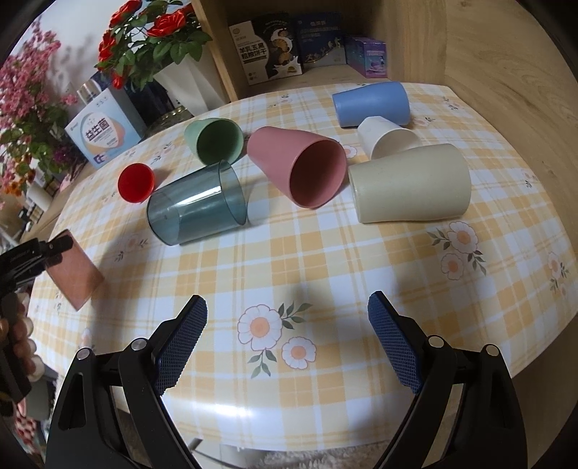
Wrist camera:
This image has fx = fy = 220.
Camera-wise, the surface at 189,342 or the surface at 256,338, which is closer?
That's the surface at 189,342.
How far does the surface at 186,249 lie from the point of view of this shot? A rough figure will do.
235 millimeters from the camera.
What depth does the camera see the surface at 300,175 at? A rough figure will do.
The surface at 300,175 sits about 240 millimeters away.
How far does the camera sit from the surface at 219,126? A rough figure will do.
Roughly 282 millimeters.
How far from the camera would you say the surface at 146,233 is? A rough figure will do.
I'd say 269 millimeters.
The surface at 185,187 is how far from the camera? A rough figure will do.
Depth: 195 millimeters.
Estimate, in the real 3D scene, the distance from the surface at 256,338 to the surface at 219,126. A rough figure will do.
Roughly 278 millimeters.
